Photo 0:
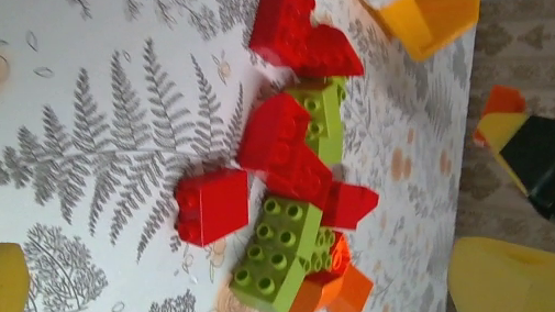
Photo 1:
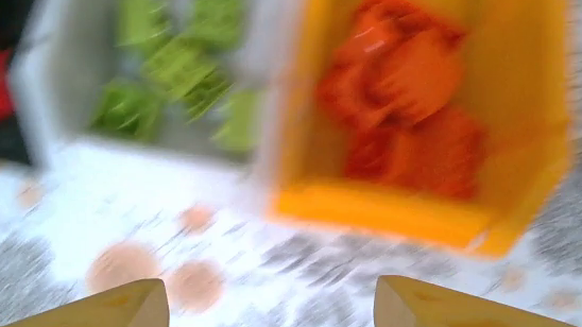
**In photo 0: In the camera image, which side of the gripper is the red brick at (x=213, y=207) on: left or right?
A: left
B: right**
A: left

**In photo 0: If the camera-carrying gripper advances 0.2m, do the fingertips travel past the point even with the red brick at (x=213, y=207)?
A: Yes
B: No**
A: Yes

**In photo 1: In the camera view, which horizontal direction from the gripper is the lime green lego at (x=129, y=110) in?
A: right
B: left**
B: left

